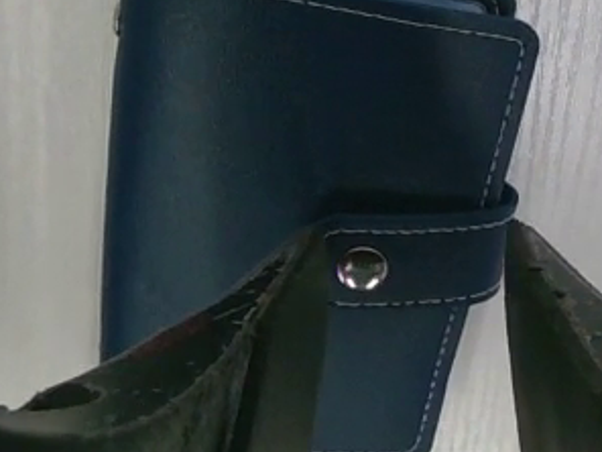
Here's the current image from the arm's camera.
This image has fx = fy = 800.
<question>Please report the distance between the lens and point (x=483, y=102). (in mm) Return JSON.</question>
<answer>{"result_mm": 144}</answer>
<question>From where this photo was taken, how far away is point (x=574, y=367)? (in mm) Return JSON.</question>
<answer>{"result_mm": 82}</answer>
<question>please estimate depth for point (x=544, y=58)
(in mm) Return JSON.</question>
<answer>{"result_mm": 158}</answer>
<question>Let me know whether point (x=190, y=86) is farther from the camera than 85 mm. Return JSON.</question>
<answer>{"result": true}</answer>
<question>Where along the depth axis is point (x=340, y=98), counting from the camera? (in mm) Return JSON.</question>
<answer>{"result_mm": 144}</answer>
